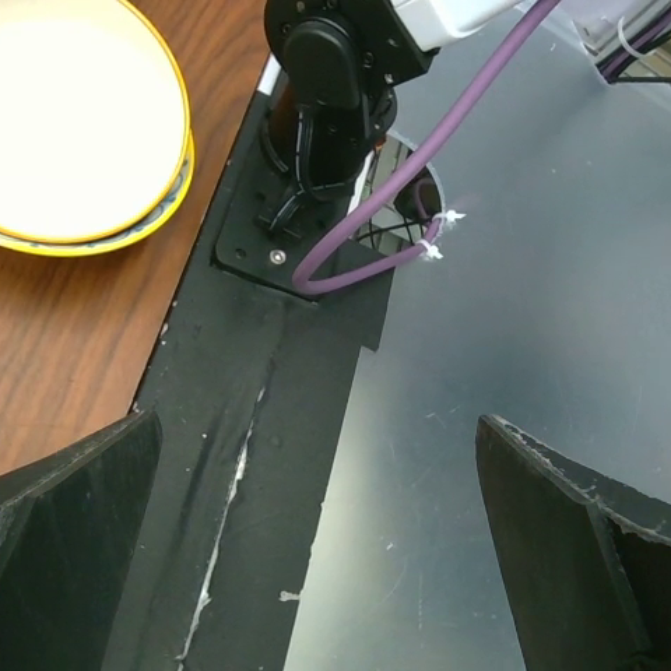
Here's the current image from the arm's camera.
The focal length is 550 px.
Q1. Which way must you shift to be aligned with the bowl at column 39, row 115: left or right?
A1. Left, that's it.

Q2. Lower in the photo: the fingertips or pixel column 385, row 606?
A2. In the photo, pixel column 385, row 606 appears lower than the fingertips.

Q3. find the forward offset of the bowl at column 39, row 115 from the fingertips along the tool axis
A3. Approx. 0.147 meters.

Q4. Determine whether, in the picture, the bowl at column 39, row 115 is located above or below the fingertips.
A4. The bowl at column 39, row 115 appears above the fingertips in the picture.

